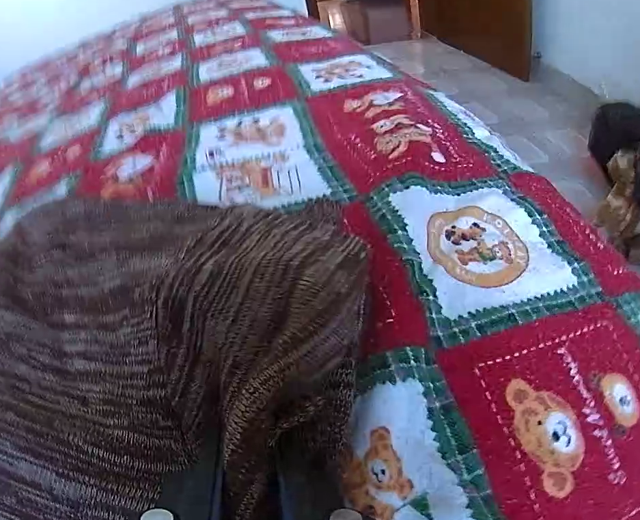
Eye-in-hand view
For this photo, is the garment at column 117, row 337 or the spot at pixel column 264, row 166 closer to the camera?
The garment at column 117, row 337.
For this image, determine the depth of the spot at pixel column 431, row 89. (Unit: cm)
33 centimetres.
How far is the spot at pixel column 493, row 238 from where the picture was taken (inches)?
7 inches.
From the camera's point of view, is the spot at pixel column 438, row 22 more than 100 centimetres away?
Yep.
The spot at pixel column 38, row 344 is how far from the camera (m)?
0.13 metres.
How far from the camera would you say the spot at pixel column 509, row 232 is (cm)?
19 centimetres.
